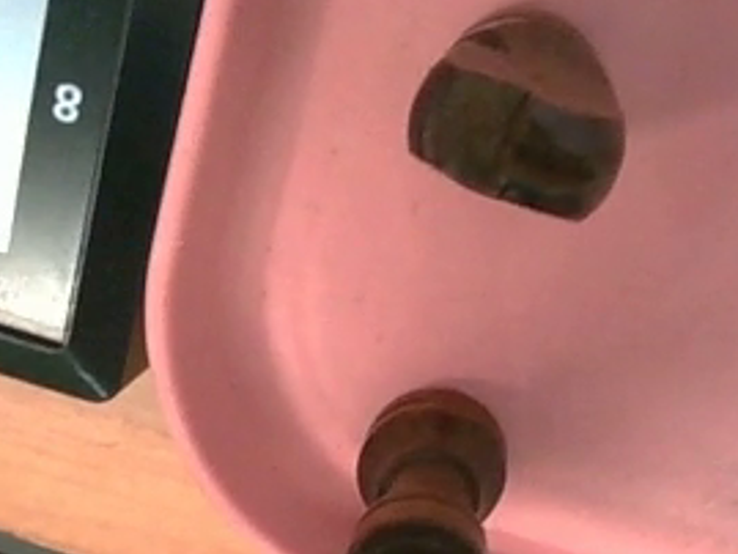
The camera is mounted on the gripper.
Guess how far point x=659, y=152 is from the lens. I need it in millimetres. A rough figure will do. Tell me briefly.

113 mm from the camera.

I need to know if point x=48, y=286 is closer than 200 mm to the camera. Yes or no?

yes

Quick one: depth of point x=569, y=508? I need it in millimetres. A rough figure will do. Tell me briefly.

Roughly 125 mm from the viewpoint.

